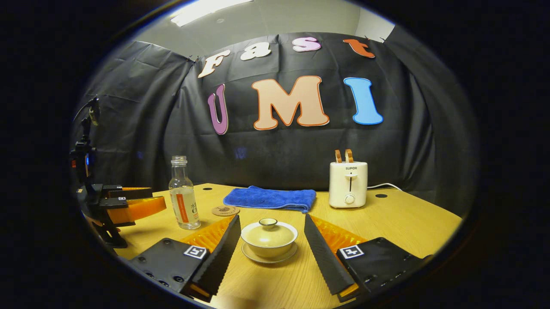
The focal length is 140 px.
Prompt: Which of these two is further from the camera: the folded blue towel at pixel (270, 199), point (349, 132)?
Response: Point (349, 132) is more distant.

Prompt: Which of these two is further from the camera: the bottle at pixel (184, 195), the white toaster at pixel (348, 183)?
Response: The white toaster is more distant.

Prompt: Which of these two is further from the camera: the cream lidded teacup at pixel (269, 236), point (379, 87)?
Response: Point (379, 87) is more distant.

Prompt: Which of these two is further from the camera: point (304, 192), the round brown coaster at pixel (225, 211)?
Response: Point (304, 192) is more distant.

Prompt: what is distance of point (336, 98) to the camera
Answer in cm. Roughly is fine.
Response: I'd say 61 cm.

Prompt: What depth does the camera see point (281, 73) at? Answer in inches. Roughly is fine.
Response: Around 28 in.

